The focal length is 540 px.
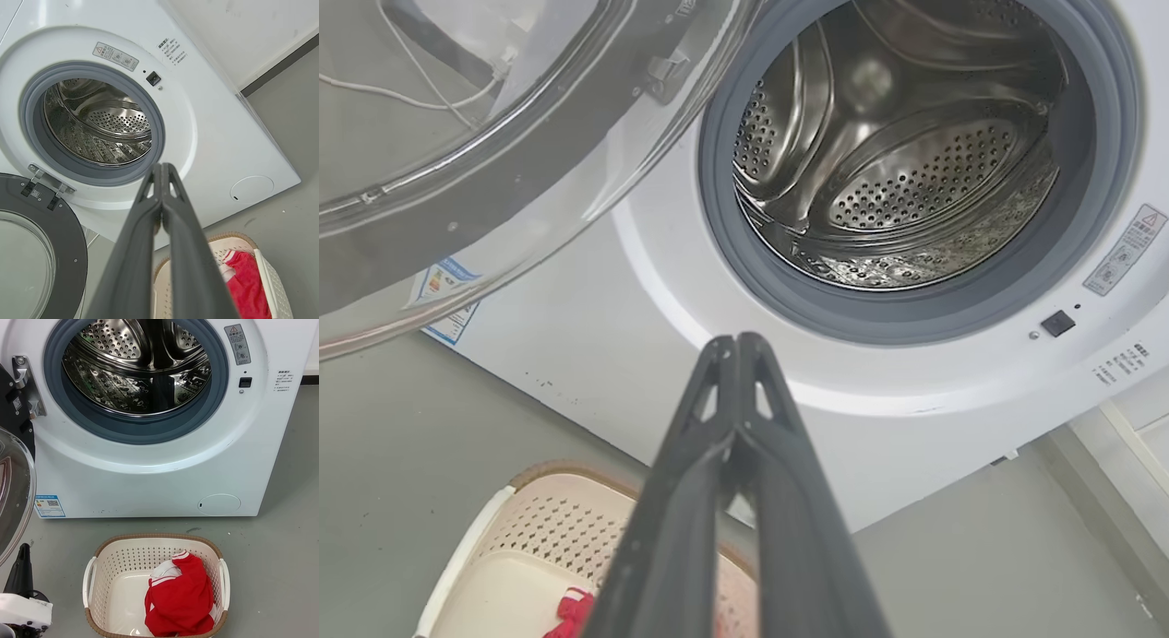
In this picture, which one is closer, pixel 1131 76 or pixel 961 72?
pixel 1131 76

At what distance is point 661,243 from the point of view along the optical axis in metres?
0.503

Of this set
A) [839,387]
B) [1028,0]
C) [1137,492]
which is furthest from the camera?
[1137,492]

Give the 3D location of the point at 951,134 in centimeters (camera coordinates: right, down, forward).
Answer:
(29.9, -26.7, 77.6)

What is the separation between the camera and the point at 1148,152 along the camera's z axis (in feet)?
1.307

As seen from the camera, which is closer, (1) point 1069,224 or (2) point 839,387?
(1) point 1069,224

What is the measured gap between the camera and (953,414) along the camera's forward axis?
549 millimetres

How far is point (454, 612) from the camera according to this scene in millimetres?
472

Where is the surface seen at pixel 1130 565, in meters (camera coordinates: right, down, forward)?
(1.146, 0.736, 1.557)

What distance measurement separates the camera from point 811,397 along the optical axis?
57.0 centimetres

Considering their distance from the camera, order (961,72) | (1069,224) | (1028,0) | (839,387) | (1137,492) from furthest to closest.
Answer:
(1137,492) → (961,72) → (839,387) → (1069,224) → (1028,0)

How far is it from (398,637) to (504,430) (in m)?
0.224

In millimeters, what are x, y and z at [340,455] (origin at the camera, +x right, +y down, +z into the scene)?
(-381, 128, 498)

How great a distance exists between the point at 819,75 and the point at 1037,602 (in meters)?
1.134

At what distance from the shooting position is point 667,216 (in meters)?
0.487

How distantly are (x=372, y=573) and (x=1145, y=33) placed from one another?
73.4 cm

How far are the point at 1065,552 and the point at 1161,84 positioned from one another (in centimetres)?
134.3

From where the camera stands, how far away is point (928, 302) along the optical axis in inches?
20.92

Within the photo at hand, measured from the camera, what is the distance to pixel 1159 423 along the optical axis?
1.646 m

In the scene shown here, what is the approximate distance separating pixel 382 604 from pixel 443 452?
0.150m

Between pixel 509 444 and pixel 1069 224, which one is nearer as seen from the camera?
pixel 1069 224

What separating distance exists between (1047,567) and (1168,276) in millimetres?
1069

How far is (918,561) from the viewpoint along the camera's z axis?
0.958 meters
